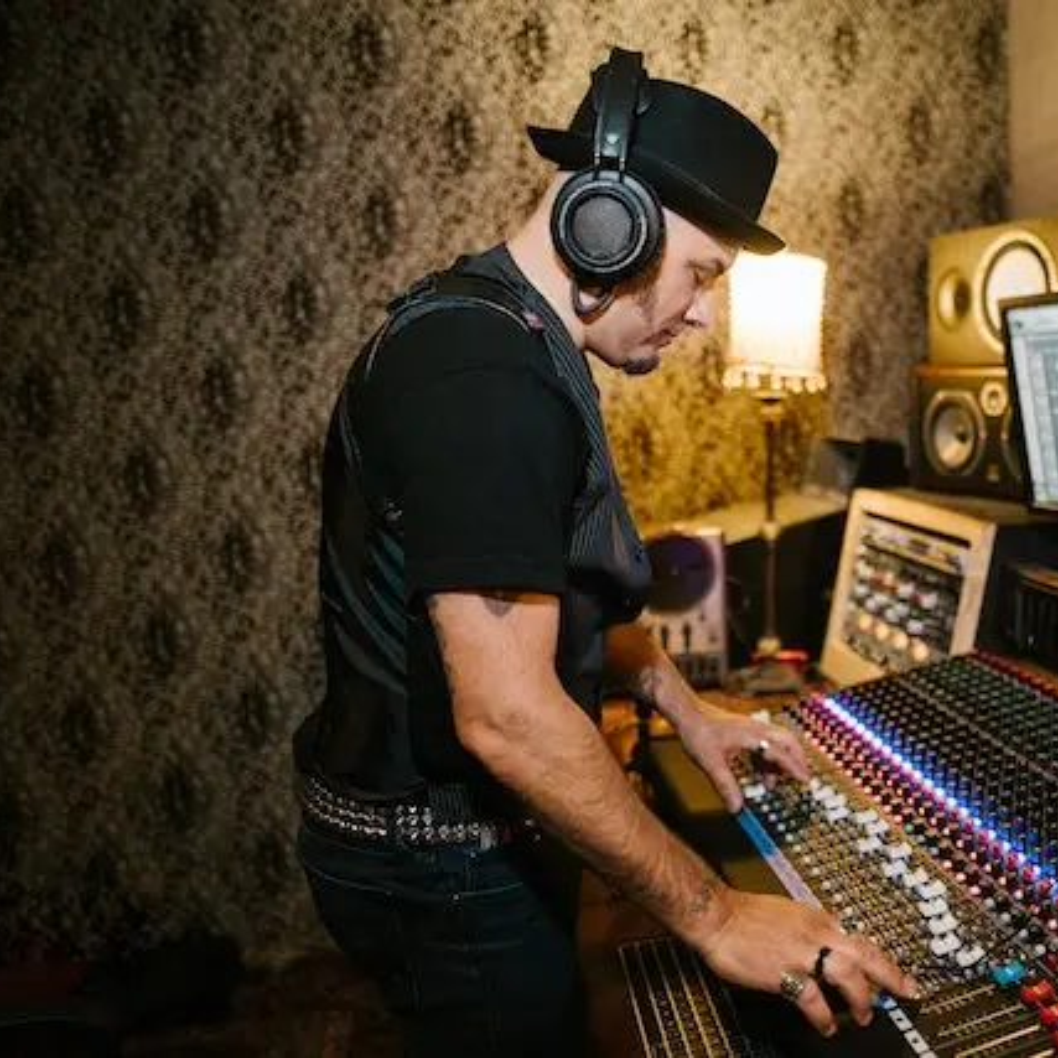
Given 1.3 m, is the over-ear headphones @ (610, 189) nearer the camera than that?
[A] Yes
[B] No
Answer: A
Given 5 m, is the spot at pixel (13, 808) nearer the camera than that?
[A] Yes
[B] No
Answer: A
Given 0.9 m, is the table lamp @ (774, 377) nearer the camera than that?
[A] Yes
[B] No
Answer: B
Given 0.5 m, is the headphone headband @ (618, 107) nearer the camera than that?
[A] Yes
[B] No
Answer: B
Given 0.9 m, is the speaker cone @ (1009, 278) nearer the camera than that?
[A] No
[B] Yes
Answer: A
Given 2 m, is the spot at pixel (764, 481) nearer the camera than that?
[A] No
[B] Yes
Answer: A
